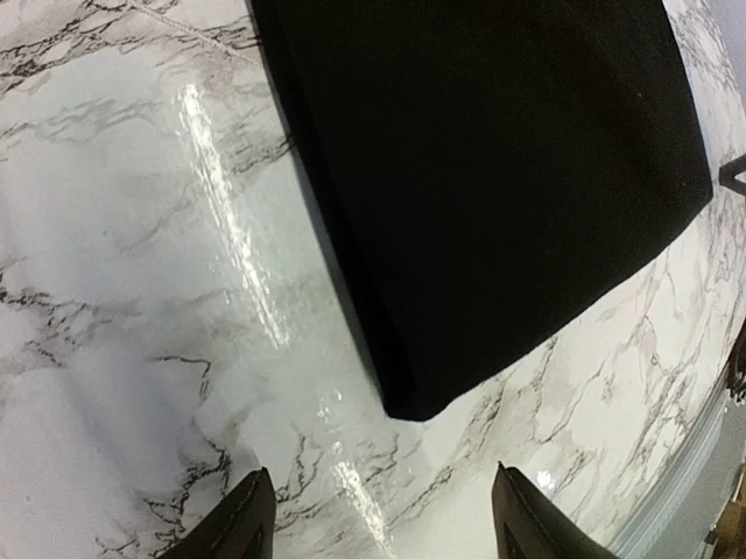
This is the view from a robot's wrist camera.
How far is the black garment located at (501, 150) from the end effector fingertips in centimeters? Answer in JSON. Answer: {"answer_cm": 11.6}
